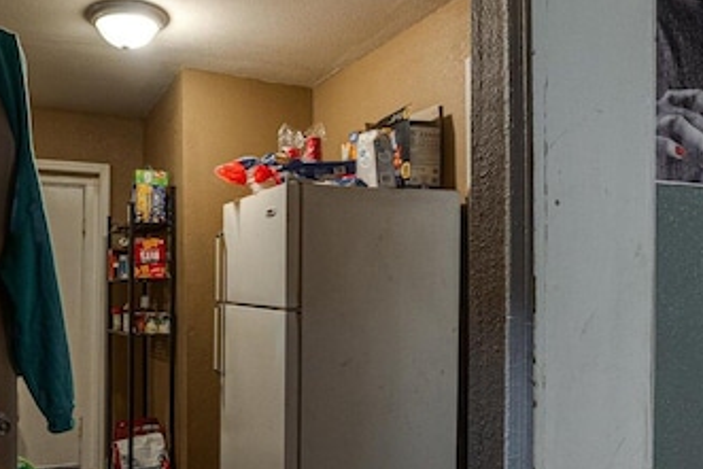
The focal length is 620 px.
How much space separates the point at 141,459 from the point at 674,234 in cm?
294

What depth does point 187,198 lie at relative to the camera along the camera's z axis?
3373 mm

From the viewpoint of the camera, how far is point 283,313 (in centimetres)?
221

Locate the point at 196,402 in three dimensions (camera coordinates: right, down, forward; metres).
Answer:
(-0.87, 0.93, 3.26)

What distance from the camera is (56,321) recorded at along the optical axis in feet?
5.47

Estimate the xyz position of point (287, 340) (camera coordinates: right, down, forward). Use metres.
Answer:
(-0.24, 0.39, 2.18)

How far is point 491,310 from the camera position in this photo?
40.5 inches

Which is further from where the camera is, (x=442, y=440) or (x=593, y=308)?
(x=442, y=440)

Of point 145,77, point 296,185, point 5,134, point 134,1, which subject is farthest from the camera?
point 145,77

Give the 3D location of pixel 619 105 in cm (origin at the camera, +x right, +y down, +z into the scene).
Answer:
(42, -20, 109)

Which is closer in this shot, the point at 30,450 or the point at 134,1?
the point at 134,1

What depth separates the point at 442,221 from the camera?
8.10ft

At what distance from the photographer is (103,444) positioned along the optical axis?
157 inches

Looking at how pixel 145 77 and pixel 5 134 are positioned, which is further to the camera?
pixel 145 77

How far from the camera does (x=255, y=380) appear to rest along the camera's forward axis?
2403mm

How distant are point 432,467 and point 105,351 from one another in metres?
2.63

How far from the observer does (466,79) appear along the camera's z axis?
265 cm

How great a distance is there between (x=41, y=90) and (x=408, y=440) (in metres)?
3.07

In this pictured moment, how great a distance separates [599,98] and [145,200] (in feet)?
9.19

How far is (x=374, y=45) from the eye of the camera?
3225 mm

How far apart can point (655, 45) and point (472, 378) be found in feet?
2.15

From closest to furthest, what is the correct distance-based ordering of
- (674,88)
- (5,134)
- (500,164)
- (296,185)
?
(500,164) → (674,88) → (5,134) → (296,185)

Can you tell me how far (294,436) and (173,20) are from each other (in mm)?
1959
